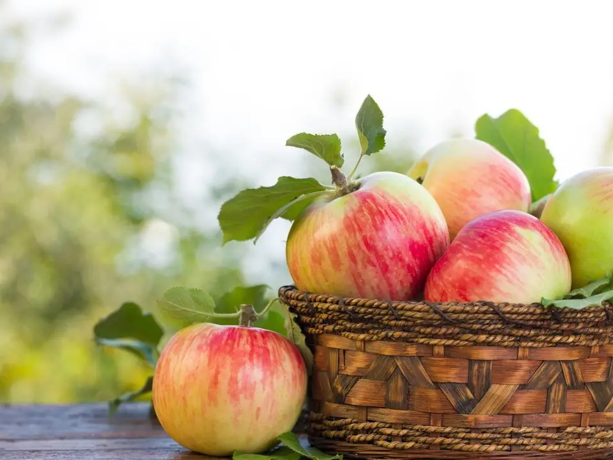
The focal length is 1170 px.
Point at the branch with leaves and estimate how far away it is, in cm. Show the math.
Position in the image: (306, 189)
Endpoints: (223, 238), (383, 118)
Span in the image = sqrt((383 - 223)^2 + (238 - 118)^2) = 200 px
True span: about 10.6 cm
Distance = focal length * true span / span in the image = 1170 * 10.6 / 200 = 62.0 cm
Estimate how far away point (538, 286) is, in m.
0.565
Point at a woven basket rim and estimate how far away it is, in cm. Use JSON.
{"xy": [468, 304], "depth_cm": 54.8}
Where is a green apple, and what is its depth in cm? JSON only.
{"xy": [605, 222], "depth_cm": 58.5}
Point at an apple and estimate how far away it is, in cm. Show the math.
Position in the image: (368, 238)
Endpoints: (286, 258), (445, 219)
Span in the image = sqrt((445 - 286)^2 + (258 - 219)^2) = 164 px
True span: about 8.2 cm
Distance = focal length * true span / span in the image = 1170 * 8.2 / 164 = 58.5 cm
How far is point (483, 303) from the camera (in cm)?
54.7
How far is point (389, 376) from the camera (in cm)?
57.2
